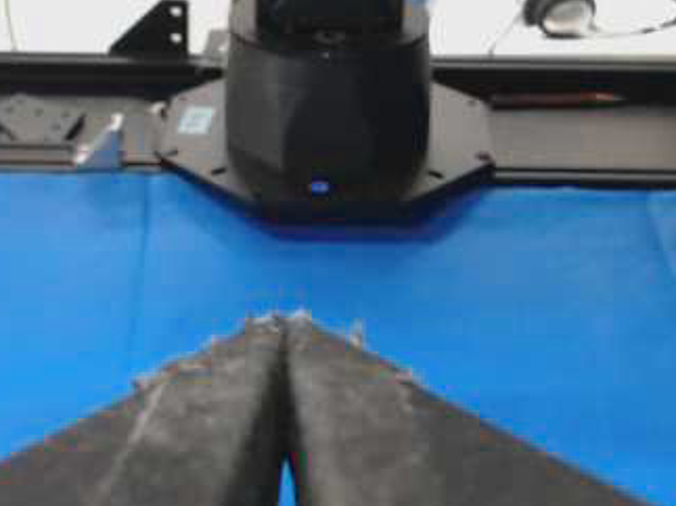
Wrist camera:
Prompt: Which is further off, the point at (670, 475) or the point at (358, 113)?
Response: Farther: the point at (358, 113)

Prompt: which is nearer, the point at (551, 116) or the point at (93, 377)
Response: That would be the point at (93, 377).

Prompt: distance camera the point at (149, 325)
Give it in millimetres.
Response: I'd say 669 mm.

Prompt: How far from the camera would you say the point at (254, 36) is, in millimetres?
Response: 728 mm.

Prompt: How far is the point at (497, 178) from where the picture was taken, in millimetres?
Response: 816 mm from the camera.

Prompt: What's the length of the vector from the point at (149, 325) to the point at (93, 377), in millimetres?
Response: I get 48 mm.

